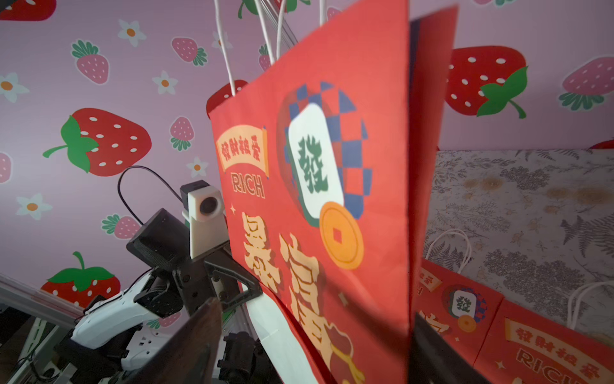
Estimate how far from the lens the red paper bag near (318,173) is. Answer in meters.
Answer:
About 0.090 meters.
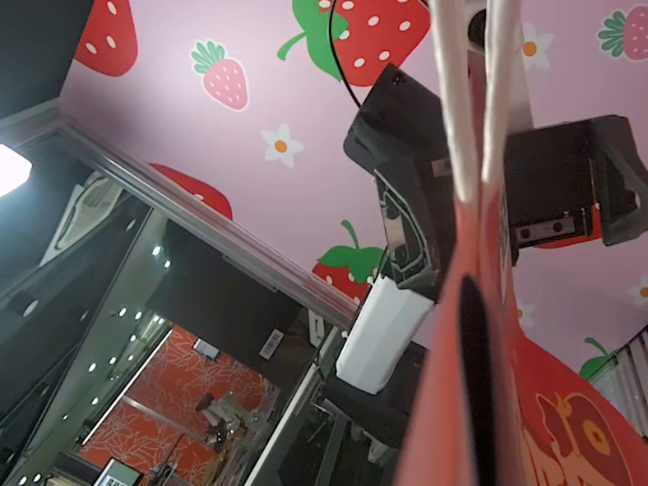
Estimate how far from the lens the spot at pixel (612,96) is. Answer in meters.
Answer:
About 0.679 meters.
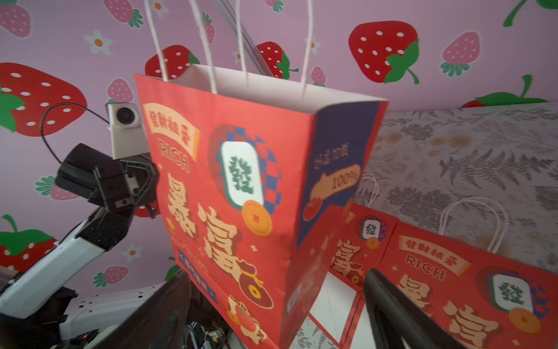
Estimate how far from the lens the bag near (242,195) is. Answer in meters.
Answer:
About 0.133 meters.
